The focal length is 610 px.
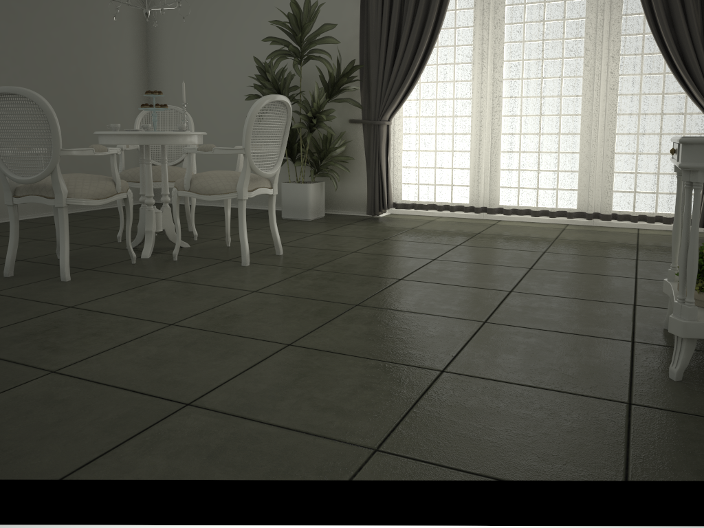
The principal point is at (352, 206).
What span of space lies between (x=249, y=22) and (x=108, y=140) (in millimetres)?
3113

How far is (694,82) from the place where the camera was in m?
4.60

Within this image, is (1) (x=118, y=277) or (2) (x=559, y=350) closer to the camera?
(2) (x=559, y=350)

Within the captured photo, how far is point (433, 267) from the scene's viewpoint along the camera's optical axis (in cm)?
375

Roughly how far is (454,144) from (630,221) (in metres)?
1.63

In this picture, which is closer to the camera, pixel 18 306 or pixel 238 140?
pixel 18 306

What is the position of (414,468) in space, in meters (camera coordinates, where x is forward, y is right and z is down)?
(1.48, 0.15, 0.64)

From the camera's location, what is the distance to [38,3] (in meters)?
5.89

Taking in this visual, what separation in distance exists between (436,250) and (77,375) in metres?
2.73

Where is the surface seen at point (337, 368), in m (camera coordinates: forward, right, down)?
(2.11, -0.05, 0.56)

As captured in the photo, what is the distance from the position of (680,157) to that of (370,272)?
1982 millimetres

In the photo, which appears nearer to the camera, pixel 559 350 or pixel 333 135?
pixel 559 350

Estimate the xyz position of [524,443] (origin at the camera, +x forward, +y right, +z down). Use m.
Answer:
(1.60, 0.45, 0.62)

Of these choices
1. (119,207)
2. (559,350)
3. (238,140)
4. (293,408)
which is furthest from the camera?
(238,140)

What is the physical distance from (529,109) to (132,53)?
451 centimetres

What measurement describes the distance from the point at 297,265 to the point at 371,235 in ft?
4.17

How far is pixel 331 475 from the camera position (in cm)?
145

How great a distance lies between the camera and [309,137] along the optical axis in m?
5.57

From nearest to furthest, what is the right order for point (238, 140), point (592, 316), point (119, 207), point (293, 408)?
point (293, 408), point (592, 316), point (119, 207), point (238, 140)

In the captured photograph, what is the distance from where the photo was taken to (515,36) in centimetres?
530

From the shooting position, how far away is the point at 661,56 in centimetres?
489

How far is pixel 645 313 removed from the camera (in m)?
2.77

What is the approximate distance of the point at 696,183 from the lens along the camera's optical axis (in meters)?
1.92
